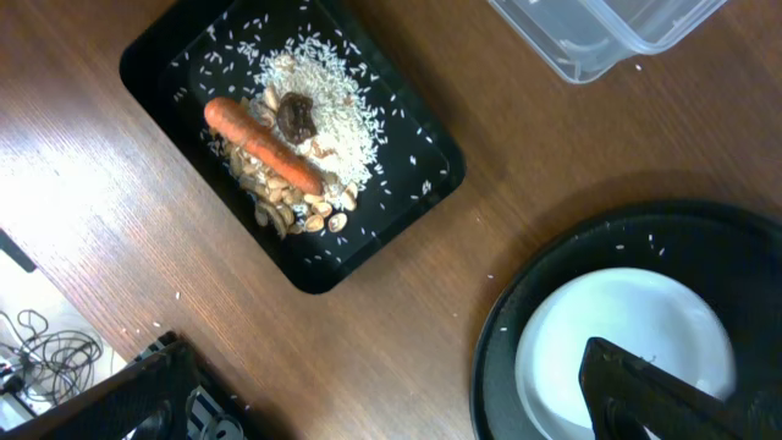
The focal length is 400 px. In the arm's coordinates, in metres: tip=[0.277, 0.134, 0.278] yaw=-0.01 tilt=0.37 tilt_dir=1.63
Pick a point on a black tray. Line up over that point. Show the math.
Black tray: pixel (315, 258)
Going straight down, the gripper lands at: (399, 233)
Gap right in the picture ≈ -0.081 m
Gap up in the picture ≈ -0.027 m
Picture right, in the arm's axes = (cos(yaw), sin(yaw)) = (cos(-0.01), sin(-0.01)) = (1.000, -0.010)
Picture up, in the arm's axes = (-sin(yaw), cos(yaw)) = (0.010, 1.000)
Move = gap right * picture right + gap up * picture up = -0.081 * (1.000, -0.010) + (-0.027) * (0.010, 1.000) = (-0.081, -0.026) m
Target = tip + move = (0.277, 0.134) + (-0.081, -0.026) = (0.196, 0.108) m
Distance to move = sqrt((-0.081)^2 + (-0.026)^2) = 0.085 m
Already lined up (within 0.02 m)? 0.085 >= 0.02, so no
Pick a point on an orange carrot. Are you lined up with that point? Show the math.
Orange carrot: pixel (229, 117)
Going straight down, the gripper lands at: (399, 233)
Gap right in the picture ≈ -0.147 m
Gap up in the picture ≈ 0.101 m
Picture right, in the arm's axes = (cos(yaw), sin(yaw)) = (cos(-0.01), sin(-0.01)) = (1.000, -0.010)
Picture up, in the arm's axes = (-sin(yaw), cos(yaw)) = (0.010, 1.000)
Move = gap right * picture right + gap up * picture up = -0.147 * (1.000, -0.010) + 0.101 * (0.010, 1.000) = (-0.146, 0.102) m
Target = tip + move = (0.277, 0.134) + (-0.146, 0.102) = (0.131, 0.236) m
Distance to move = sqrt((-0.146)^2 + 0.102^2) = 0.178 m
Lined up (within 0.02 m)? 0.178 >= 0.02, so no
